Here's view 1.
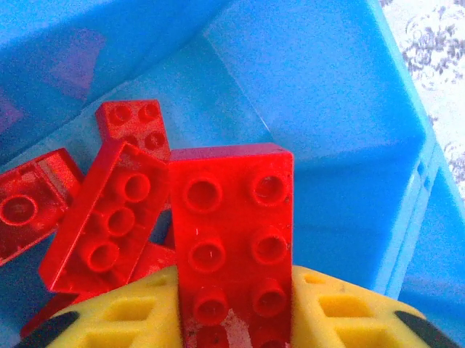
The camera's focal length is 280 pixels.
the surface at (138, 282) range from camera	7.9 cm.
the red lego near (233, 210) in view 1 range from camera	7.3 cm.
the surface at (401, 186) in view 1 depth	15.5 cm.
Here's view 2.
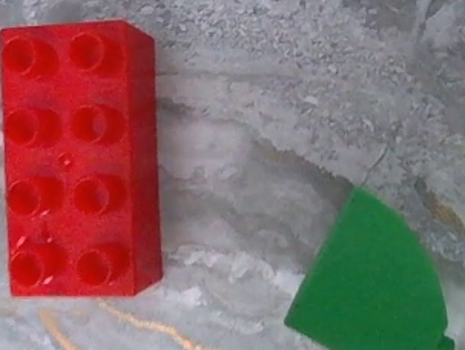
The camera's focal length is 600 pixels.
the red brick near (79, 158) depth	14.2 cm.
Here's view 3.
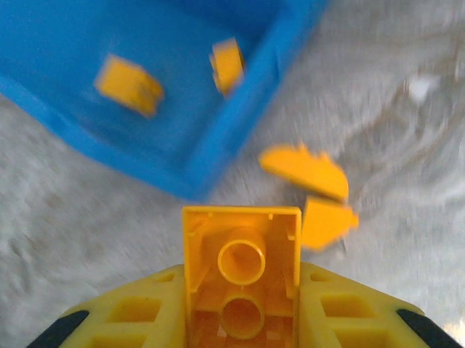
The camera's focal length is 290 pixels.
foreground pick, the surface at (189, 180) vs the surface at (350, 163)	The surface at (189, 180).
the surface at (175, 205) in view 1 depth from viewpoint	7.1 cm.
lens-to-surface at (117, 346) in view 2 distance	16.1 cm.
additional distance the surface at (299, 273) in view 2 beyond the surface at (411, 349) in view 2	3.6 cm.
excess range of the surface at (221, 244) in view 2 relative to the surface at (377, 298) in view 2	3.9 cm.
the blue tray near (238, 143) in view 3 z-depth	21.2 cm.
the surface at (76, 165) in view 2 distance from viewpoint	14.2 cm.
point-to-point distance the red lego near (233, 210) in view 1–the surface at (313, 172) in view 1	16.4 cm.
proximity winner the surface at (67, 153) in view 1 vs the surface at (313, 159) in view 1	The surface at (67, 153) in view 1.
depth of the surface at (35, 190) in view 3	29.2 cm.
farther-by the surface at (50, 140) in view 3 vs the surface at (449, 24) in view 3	8.5 cm.
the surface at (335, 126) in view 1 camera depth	19.9 cm.
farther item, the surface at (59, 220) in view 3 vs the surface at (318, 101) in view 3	The surface at (59, 220) in view 3.
